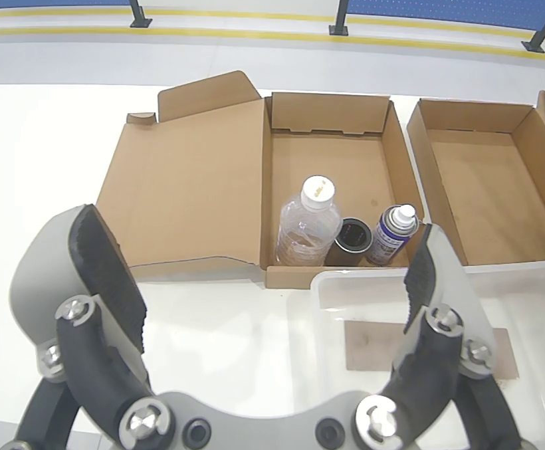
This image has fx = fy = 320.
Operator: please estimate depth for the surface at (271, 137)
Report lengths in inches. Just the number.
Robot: 22.4
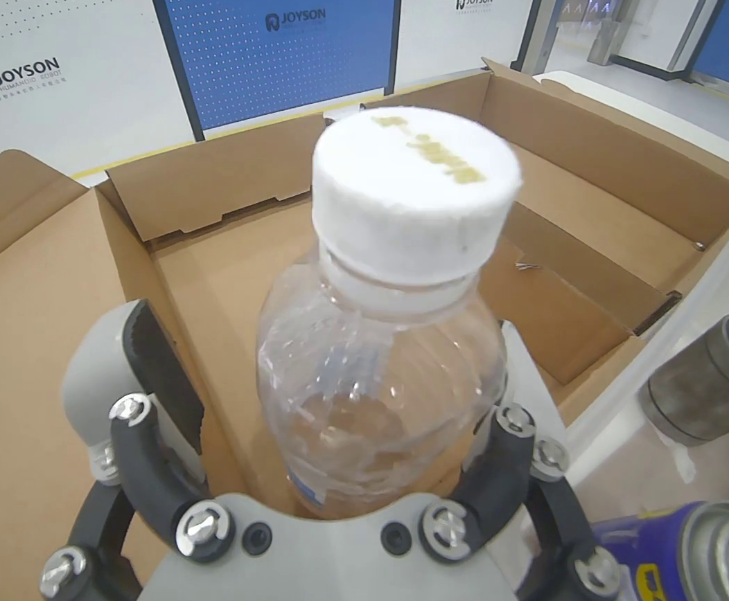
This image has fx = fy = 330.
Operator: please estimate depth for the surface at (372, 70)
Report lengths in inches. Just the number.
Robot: 93.0
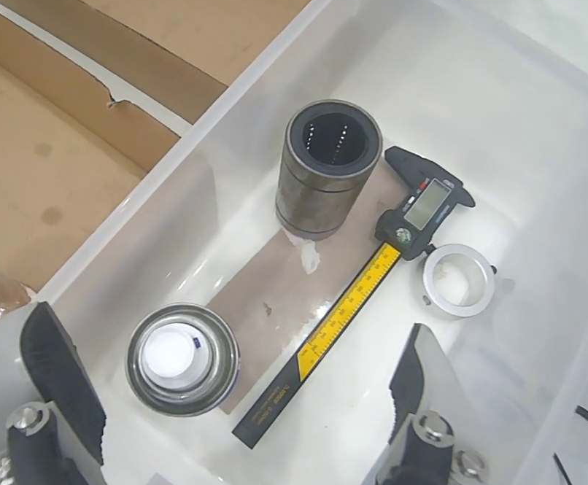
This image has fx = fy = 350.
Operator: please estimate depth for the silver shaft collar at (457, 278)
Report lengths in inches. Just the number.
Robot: 10.1
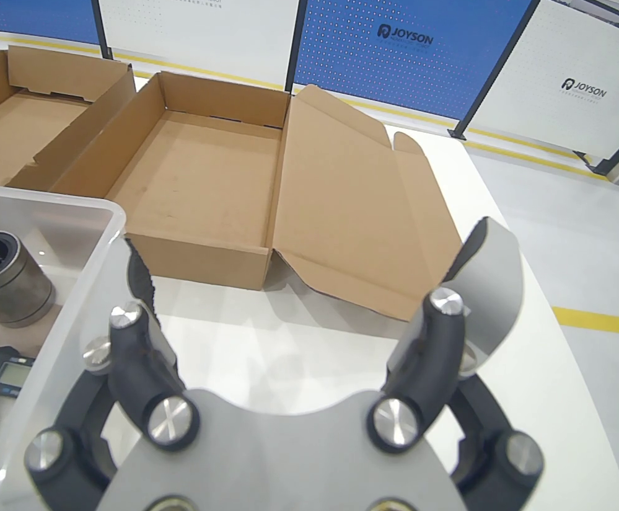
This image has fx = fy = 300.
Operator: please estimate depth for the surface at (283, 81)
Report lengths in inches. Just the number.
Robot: 86.8
